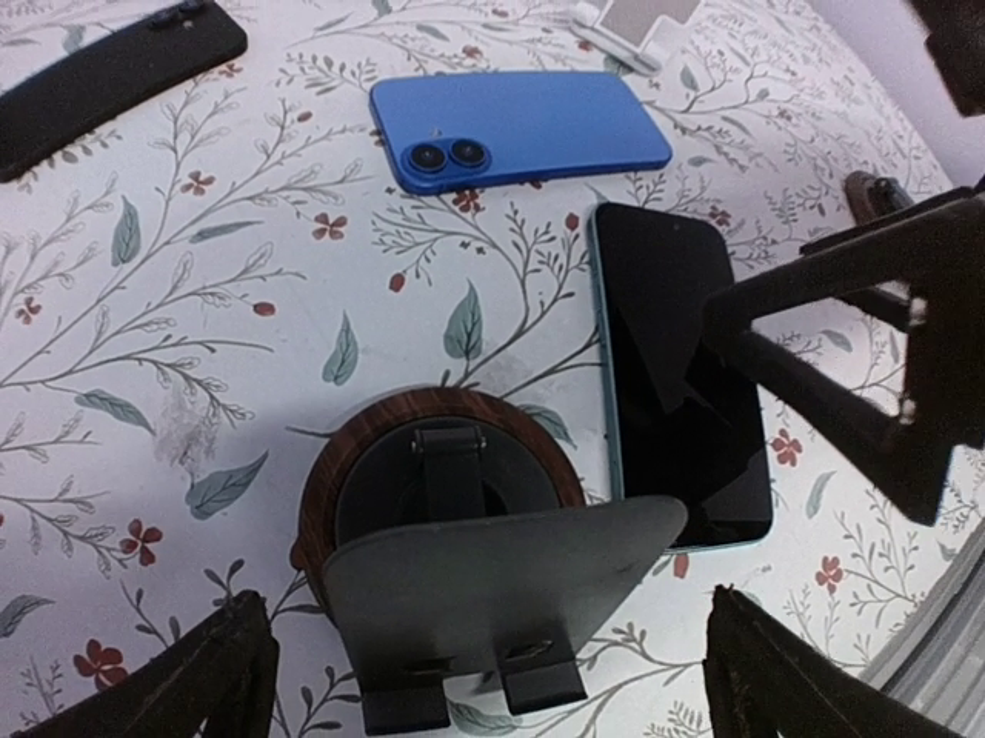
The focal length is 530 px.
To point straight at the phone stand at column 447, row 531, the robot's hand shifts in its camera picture up.
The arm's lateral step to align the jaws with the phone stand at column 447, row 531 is 0.006 meters to the left.
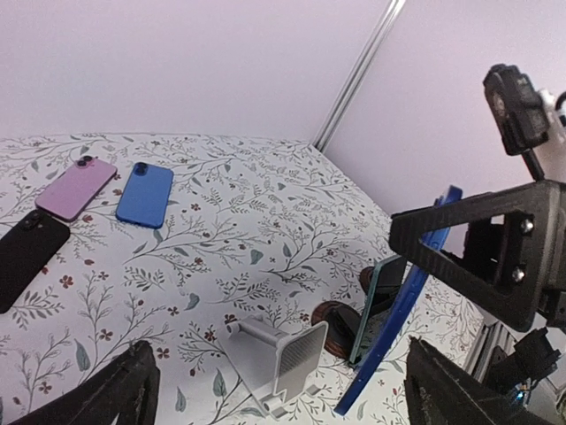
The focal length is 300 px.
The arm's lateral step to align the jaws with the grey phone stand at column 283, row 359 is 0.002 meters to the right.
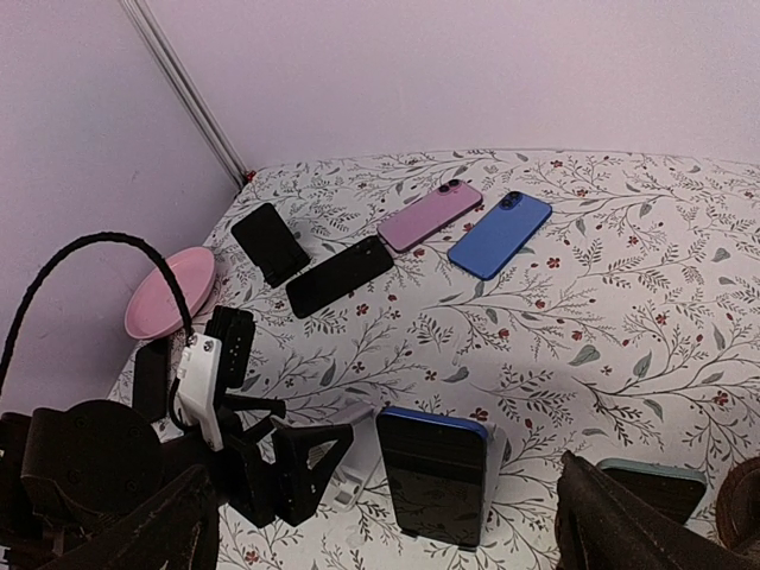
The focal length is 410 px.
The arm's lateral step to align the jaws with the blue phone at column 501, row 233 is 0.150 meters to the right.
